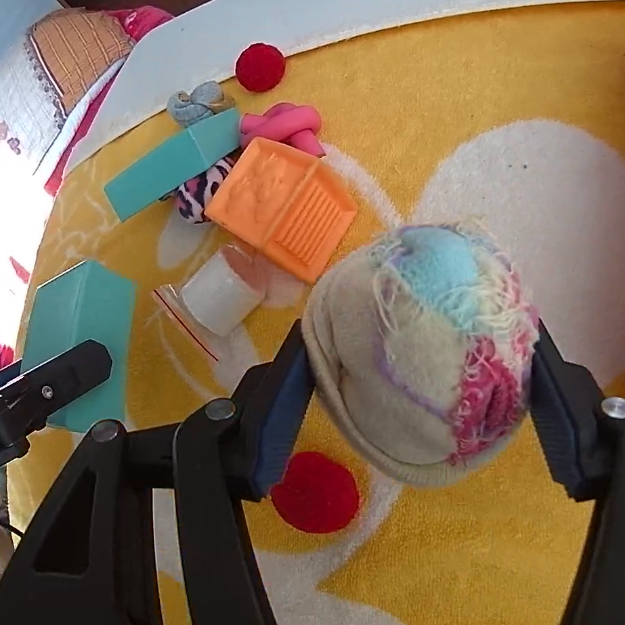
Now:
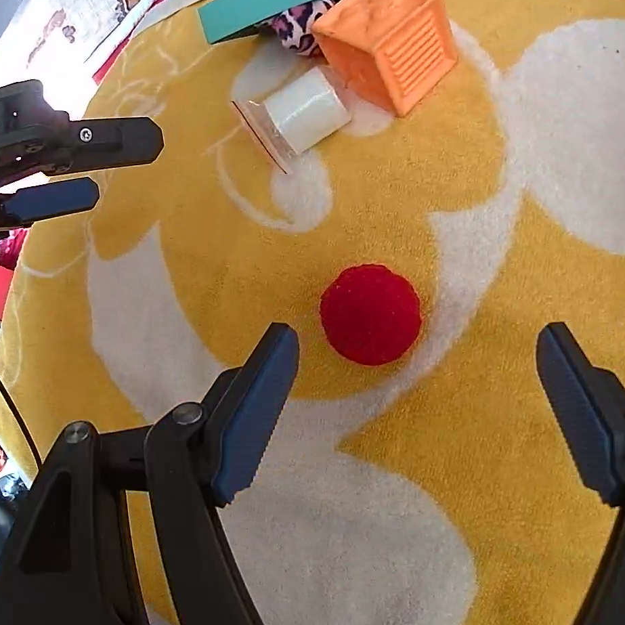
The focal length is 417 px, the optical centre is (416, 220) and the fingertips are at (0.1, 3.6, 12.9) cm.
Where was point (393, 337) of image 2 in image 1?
[338, 510]
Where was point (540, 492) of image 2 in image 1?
[491, 611]
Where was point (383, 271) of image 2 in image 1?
[318, 457]
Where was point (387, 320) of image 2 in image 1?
[330, 500]
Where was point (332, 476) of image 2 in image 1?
[318, 610]
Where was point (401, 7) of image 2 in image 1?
[285, 181]
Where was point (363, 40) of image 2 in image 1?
[253, 232]
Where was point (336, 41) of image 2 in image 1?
[229, 231]
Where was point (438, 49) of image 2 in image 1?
[333, 211]
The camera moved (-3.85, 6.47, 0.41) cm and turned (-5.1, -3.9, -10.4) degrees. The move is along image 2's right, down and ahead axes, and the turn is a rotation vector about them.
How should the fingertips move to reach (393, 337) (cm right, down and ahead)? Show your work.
In image 1: (338, 510)
Lens distortion: too large to triangulate
Estimated depth ≈ 15.6 cm
Right of the camera = (x - centre x) · depth / focal length = (393 - 416) · 15.6 / 417 = -0.9 cm
Down from the camera = (y - centre y) · depth / focal length = (337 - 220) · 15.6 / 417 = 4.4 cm
Offset = (right, down, depth) - fingertips = (-0.9, 4.4, 15.6) - (0.1, 3.6, 12.9) = (-1.0, 0.8, 2.7) cm
Between the fingers? no
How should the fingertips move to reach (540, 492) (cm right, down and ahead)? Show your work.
In image 1: (491, 611)
Lens distortion: too large to triangulate
Estimated depth ≈ 13.6 cm
Right of the camera ≈ 5.0 cm
Down from the camera ≈ 11.0 cm
Offset = (right, down, depth) - fingertips = (5.0, 11.0, 13.6) - (0.1, 3.6, 12.9) = (4.9, 7.4, 0.7) cm
Between the fingers? no
